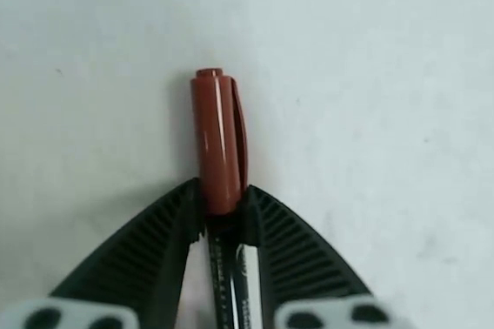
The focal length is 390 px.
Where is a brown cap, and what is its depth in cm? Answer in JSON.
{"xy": [216, 107], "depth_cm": 12.5}
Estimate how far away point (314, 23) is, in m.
0.136
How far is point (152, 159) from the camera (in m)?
0.137
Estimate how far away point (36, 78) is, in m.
0.131
